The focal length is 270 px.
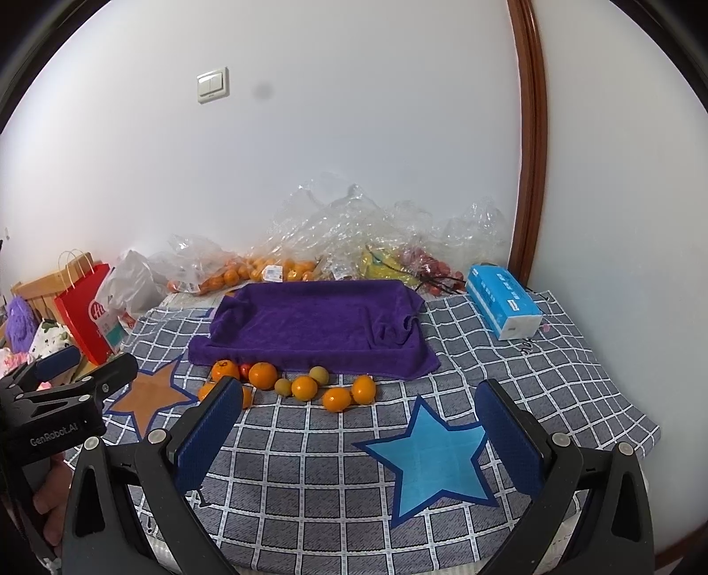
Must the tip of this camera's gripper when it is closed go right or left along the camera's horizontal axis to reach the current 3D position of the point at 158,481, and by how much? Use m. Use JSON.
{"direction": "left", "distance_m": 0.054}

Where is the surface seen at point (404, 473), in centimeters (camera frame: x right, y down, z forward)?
(4.9, 18.5, 24.9)

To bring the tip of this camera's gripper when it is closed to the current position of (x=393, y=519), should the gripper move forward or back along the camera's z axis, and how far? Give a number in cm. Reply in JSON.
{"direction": "forward", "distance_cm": 7.9}

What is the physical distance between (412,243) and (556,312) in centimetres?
36.3

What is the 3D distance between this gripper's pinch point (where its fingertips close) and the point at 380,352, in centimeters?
24.6

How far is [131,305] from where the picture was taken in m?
0.564

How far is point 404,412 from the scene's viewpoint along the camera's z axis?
0.322 metres

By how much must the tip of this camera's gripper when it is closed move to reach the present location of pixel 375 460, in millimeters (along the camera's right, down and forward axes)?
(17, 137, 133)

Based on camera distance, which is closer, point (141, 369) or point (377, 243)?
point (141, 369)

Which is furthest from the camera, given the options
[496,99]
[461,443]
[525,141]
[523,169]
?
[523,169]

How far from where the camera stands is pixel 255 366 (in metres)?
0.361

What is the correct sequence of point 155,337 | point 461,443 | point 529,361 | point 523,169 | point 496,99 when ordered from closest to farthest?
point 461,443, point 529,361, point 155,337, point 496,99, point 523,169

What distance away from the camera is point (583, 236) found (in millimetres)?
429

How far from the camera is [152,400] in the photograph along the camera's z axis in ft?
1.043

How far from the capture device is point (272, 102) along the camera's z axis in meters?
0.484

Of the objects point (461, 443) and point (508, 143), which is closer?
point (461, 443)

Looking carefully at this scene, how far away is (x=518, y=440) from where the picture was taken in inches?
2.77

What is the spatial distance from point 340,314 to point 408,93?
1.712ft

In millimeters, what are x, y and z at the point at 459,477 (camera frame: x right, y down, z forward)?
(109, 192, 238)

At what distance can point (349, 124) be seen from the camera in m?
0.525

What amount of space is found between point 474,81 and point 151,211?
934mm

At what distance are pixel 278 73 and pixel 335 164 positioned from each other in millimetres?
282

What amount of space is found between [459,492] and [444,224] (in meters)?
0.585

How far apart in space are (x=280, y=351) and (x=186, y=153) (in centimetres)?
58.4

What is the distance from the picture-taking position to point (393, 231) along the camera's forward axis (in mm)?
548

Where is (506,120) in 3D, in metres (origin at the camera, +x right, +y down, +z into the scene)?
(0.376, -0.460, 0.505)

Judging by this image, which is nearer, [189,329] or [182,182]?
[189,329]
